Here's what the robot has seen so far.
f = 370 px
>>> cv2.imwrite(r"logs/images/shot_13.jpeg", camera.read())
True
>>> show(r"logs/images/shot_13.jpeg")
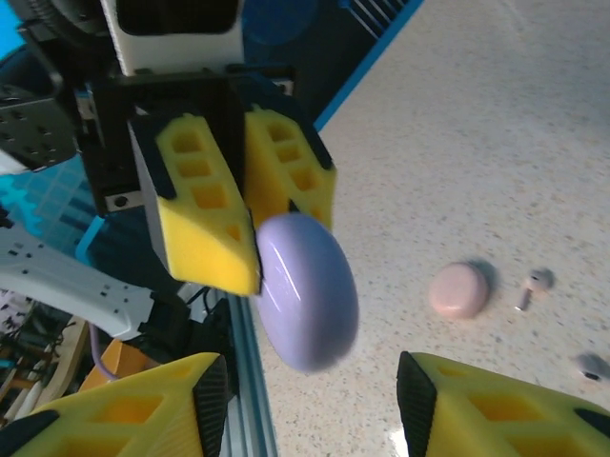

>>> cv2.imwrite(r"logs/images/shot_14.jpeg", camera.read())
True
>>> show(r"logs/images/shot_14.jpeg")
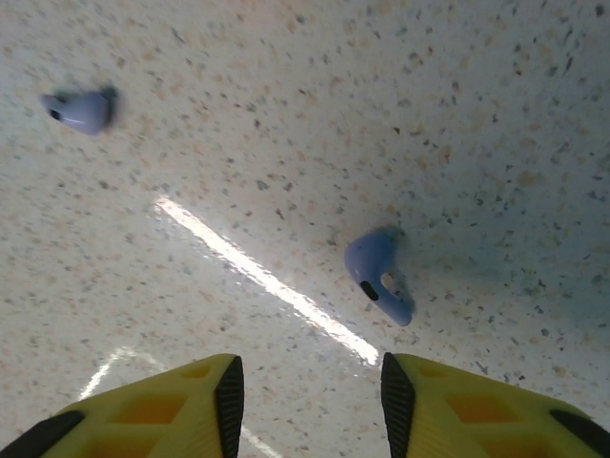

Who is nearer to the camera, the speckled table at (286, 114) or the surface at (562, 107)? The surface at (562, 107)
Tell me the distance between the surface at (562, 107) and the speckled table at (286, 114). 8.1cm
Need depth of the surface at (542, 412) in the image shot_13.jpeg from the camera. 6.1cm
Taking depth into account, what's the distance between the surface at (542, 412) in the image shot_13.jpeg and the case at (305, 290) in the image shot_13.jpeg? 5.6cm
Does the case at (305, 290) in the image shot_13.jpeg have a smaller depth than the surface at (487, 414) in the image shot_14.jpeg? No
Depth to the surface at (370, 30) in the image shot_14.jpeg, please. 11.2cm
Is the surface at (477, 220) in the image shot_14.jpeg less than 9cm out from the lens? No
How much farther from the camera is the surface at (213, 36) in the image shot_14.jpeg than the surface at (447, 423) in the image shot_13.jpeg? 6.4cm
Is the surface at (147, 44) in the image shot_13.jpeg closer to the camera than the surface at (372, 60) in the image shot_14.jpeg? No
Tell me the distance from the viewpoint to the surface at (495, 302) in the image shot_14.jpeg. 11.8cm
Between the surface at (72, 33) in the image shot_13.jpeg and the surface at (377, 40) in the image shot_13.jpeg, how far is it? 66.1cm
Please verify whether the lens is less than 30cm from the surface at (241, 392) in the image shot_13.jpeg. No
